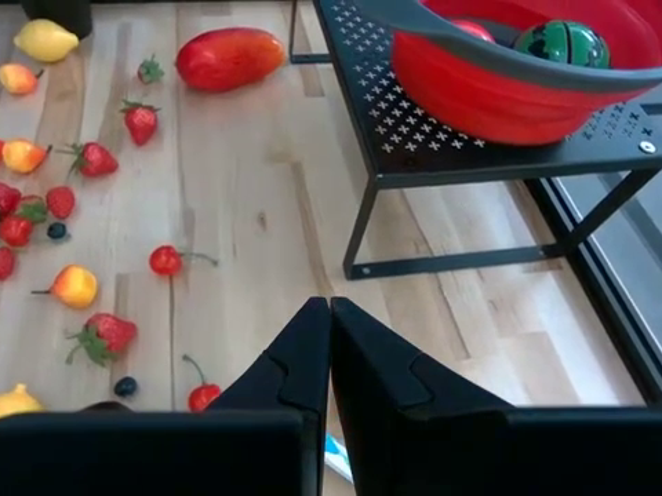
**Question:** Which one's further back, the spot at pixel column 546, row 72 or the black perforated stand at column 435, row 145?
**Answer:** the black perforated stand at column 435, row 145

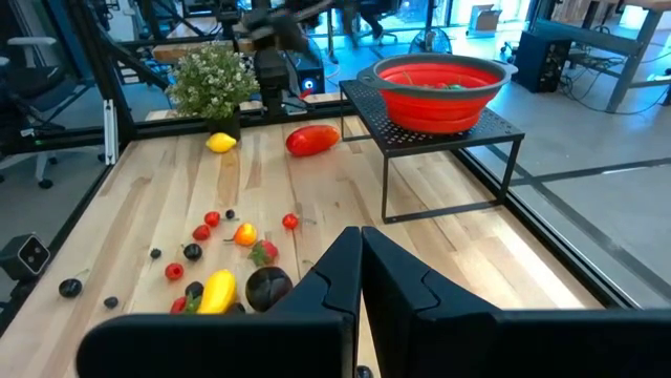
**Question:** Which one's further back, the spot at pixel column 428, row 66 or the black stand at column 419, row 141?
**Answer:** the spot at pixel column 428, row 66

